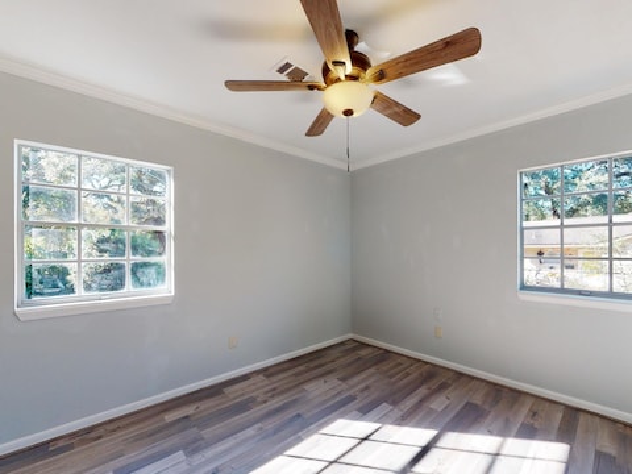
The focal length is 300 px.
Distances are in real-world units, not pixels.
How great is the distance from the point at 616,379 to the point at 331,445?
2160 millimetres

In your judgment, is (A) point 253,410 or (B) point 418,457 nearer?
(B) point 418,457

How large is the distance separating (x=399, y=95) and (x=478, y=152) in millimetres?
1148

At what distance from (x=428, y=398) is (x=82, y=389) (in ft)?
8.73

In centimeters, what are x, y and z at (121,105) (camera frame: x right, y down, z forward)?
(-149, -102, 246)

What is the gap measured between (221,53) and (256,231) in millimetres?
1710

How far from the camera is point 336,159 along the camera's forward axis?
3923 millimetres

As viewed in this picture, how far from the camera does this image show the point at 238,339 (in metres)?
3.08

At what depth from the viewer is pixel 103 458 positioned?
1.97 metres

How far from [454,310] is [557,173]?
1.57 m

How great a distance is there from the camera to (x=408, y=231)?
3.46 m

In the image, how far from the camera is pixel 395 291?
142 inches

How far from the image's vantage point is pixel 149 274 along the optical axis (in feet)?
8.84

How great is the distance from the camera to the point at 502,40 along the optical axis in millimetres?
1644

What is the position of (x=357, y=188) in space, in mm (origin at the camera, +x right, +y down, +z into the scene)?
(587, -656, 4084)

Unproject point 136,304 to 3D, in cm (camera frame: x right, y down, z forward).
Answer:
(-141, 54, 252)

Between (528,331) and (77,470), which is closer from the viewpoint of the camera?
(77,470)

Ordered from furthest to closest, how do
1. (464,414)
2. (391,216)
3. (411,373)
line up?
1. (391,216)
2. (411,373)
3. (464,414)

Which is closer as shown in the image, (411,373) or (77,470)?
(77,470)

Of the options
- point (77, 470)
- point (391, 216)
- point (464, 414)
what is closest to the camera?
point (77, 470)

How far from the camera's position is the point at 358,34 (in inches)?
65.3

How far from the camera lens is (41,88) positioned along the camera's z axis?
2.18 meters

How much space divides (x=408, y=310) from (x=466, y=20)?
279 centimetres
